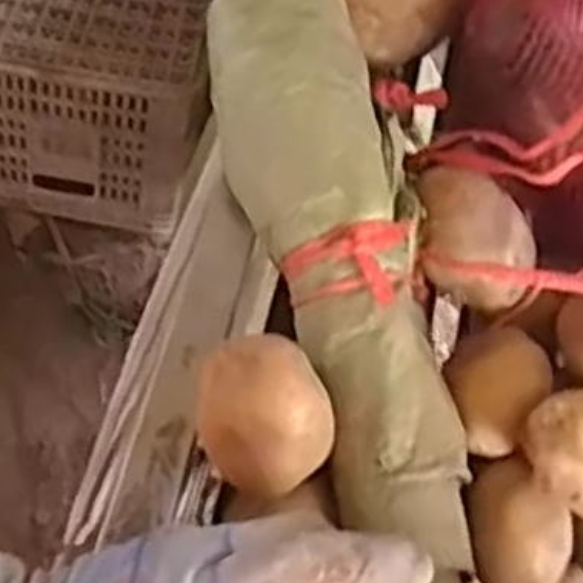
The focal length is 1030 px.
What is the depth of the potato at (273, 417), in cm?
40.7
